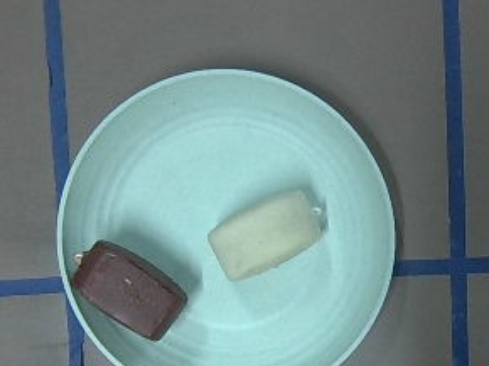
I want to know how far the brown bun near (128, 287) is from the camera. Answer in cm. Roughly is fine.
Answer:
45
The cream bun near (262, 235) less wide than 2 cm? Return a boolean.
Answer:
false
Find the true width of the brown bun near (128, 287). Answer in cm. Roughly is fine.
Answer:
4
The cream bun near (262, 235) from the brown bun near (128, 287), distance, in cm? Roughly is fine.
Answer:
8
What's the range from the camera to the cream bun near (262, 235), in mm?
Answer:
447
